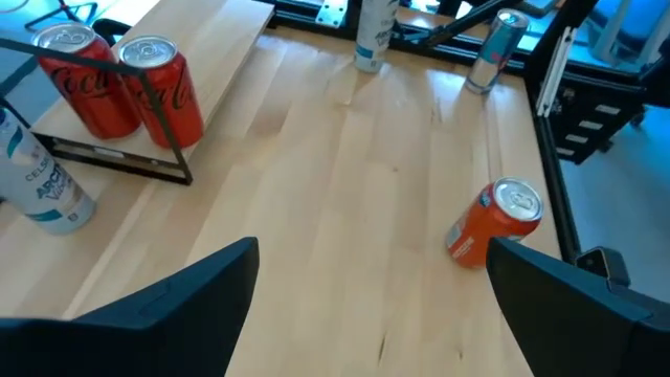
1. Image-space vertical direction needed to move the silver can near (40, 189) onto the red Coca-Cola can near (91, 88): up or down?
Up
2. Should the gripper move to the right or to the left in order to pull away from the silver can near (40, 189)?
Right
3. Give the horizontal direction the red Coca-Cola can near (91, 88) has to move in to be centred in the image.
Right
